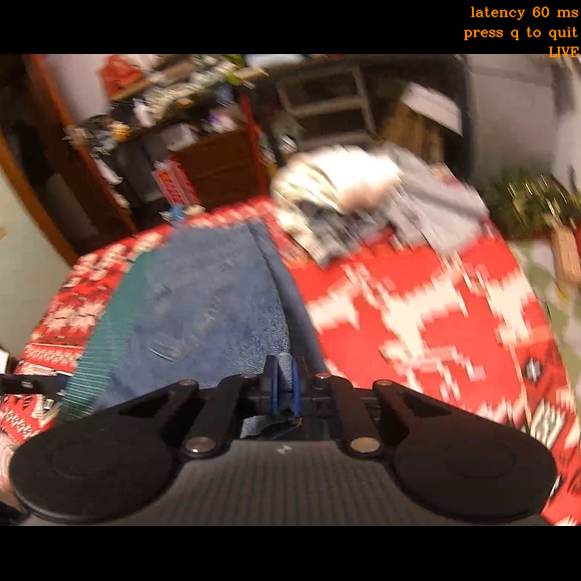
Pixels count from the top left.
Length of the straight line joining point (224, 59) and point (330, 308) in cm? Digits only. 159.7
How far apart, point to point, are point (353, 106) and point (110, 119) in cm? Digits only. 162.3
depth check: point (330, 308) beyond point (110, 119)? No.
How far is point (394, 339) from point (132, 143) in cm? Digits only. 235.1
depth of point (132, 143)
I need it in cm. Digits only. 174.7
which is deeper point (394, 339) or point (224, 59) point (224, 59)
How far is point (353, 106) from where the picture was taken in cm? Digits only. 127.3
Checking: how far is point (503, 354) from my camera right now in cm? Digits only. 19.0
